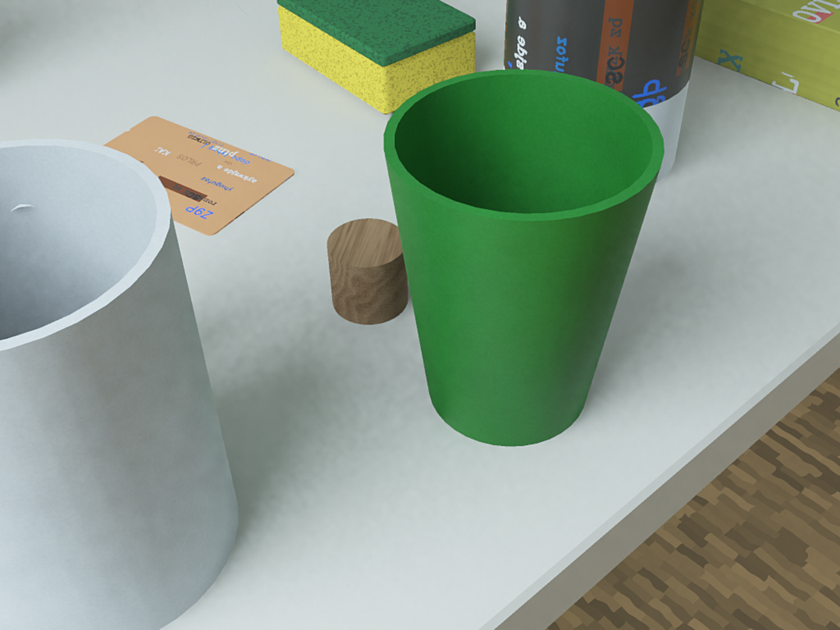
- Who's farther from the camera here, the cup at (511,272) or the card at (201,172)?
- the card
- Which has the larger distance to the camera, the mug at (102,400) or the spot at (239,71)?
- the spot at (239,71)
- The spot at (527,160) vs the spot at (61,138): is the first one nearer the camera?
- yep
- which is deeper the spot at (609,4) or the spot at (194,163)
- the spot at (194,163)
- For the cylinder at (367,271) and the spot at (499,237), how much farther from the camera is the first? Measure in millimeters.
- 94 millimetres
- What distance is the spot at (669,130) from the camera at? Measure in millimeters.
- 401 millimetres
